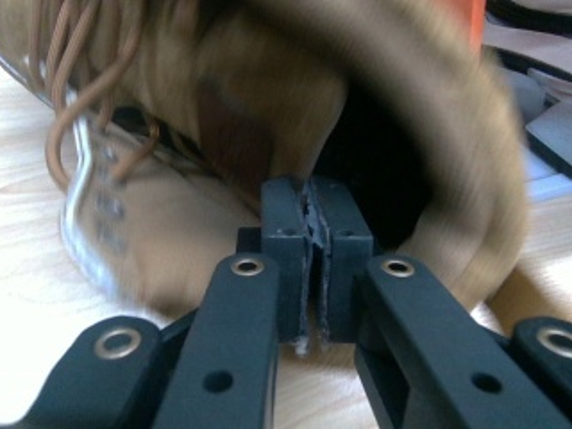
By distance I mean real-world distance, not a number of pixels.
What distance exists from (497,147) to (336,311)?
0.196 ft

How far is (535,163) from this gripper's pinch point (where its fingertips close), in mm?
211

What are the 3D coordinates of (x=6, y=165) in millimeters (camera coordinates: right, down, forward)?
(-159, -28, 214)

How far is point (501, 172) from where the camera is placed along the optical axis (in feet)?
0.30

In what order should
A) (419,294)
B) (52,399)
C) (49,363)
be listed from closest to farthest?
(52,399) → (419,294) → (49,363)

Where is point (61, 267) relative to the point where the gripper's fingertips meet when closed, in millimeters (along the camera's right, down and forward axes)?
(-114, 31, 83)

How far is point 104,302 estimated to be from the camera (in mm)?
185

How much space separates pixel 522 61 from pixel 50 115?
0.29 m

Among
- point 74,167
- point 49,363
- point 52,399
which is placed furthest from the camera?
point 74,167

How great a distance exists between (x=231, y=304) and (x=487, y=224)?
65 millimetres

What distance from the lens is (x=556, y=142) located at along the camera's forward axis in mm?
239

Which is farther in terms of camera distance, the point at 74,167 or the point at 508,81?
the point at 508,81

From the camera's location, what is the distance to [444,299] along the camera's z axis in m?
0.07

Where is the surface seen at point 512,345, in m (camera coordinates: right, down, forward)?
(0.036, 0.021, 0.063)

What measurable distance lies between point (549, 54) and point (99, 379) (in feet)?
0.90

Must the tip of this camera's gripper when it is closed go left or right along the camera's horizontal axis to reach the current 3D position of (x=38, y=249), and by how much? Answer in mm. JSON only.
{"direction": "left", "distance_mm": 128}

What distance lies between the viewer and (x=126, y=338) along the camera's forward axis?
6.1 centimetres

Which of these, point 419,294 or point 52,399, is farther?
point 419,294

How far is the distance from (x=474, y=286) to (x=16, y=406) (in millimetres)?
184

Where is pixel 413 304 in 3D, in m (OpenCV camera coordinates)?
(0.022, 0.015, 0.067)

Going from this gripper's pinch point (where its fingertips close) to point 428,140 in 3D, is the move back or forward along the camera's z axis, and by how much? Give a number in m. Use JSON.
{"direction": "back", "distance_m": 0.018}

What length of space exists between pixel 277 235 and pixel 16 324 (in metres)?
0.16

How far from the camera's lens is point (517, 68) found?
0.24 meters

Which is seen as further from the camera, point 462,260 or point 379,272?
point 462,260

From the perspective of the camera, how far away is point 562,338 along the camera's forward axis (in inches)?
2.51

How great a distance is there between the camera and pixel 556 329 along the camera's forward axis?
0.06 meters

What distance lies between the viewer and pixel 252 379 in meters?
0.05
